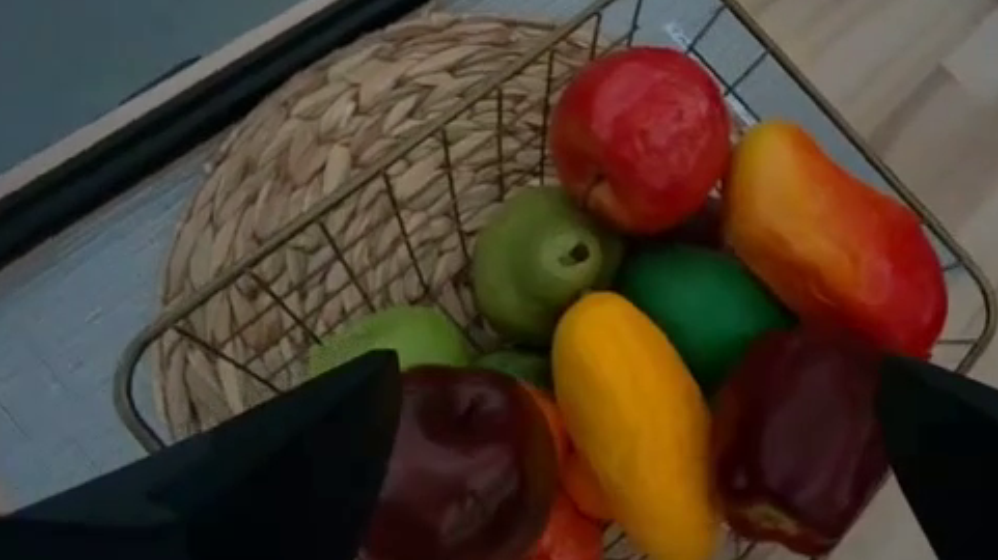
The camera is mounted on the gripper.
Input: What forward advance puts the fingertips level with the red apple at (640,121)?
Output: 18.1 cm
